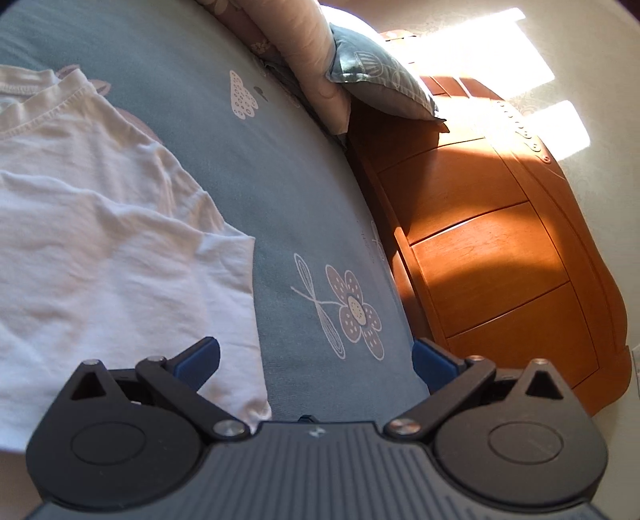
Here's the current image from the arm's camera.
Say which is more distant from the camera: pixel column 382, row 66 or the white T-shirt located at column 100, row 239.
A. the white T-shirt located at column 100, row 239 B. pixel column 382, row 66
B. pixel column 382, row 66
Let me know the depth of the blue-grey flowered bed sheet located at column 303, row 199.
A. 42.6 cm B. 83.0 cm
A. 42.6 cm
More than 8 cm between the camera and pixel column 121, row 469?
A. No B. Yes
A. No
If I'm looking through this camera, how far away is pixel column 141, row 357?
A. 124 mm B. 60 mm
A. 124 mm
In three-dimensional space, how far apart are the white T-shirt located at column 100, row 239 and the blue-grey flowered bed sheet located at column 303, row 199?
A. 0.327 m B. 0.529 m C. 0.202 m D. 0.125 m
A. 0.327 m
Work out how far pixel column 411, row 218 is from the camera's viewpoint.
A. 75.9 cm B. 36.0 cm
A. 75.9 cm
